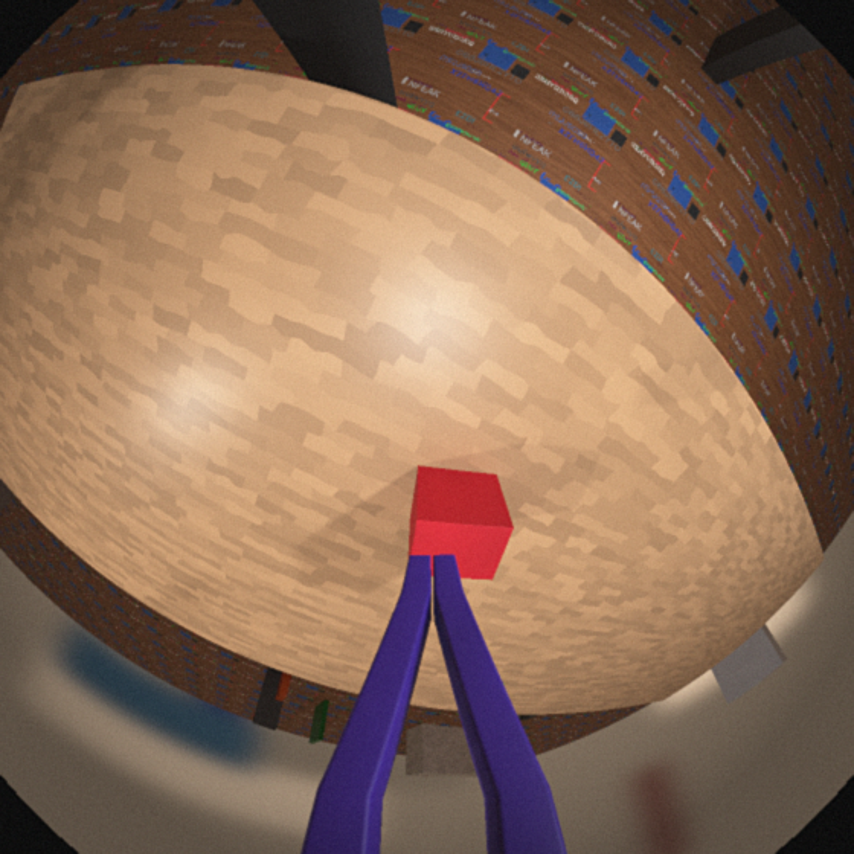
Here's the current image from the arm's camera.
Operator: how should u move the fingers to reach pixel (496, 438) (side, height, depth)
Roughly is fine. Use a full sentence.
Robot: Shift 4 cm to the right, 0 cm up and 10 cm forward.
Operator: How far to the side of the end effector does pixel (273, 349) lie? Roughly is fine. Tell me briefly.
Robot: Probably 9 cm to the left.
Operator: What is the vertical displacement of pixel (73, 298) from the gripper axis in the gripper's frame? Roughly is fine. Tell me briefly.
Robot: I'd say 13 cm up.
Operator: By how much, and which way, is pixel (73, 298) off to the side of the gripper? Roughly is fine. Tell me briefly.
Robot: 29 cm to the left, roughly.
Operator: End effector frame, image vertical: up or down toward pixel (273, 349)? Tell me briefly.
Robot: Up in the wrist-cam view.
Operator: How far forward along the gripper's pointing direction does the block located at (459, 519) sit relative to the gripper's fingertips? Roughly is fine. Tell me briefly.
Robot: Estimated 5 cm.
